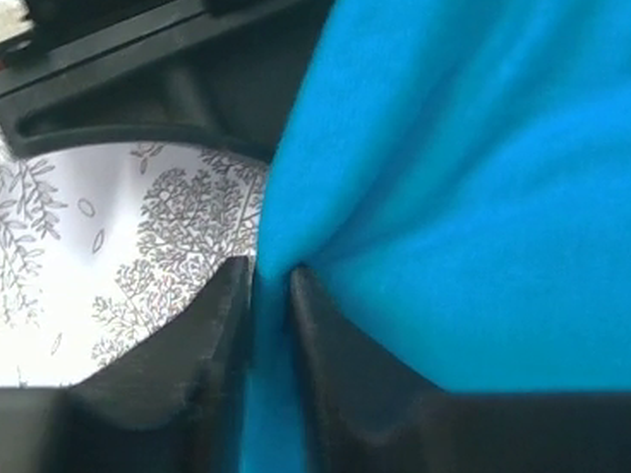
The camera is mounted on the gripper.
Question: Distance of the surface at (91, 103) from the lens? (in cm)
Answer: 13.2

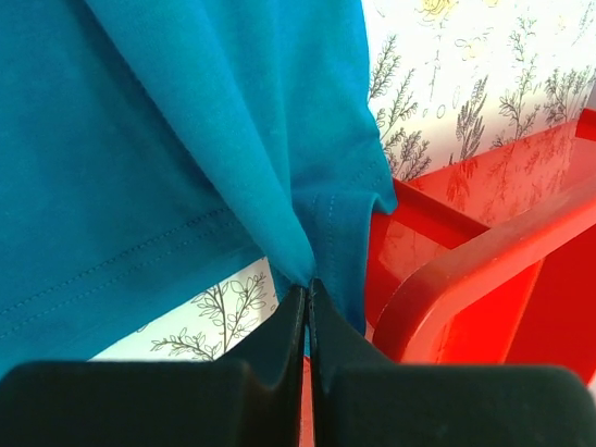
Question: Distance of the surface at (189, 72) from the lens? (in cm)
Answer: 10.8

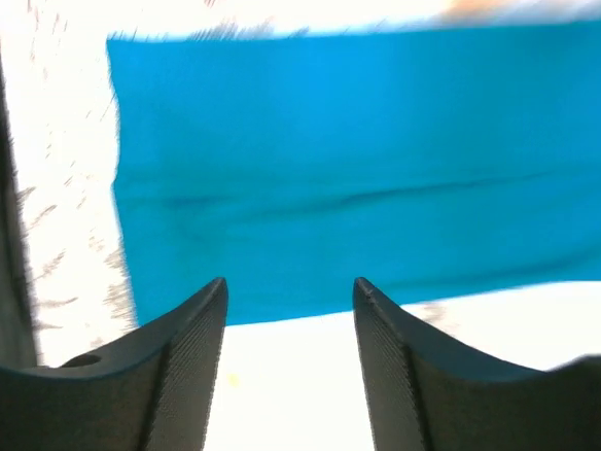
Question: Distance of the surface at (119, 160) from the lens? (in cm)
Answer: 30.0

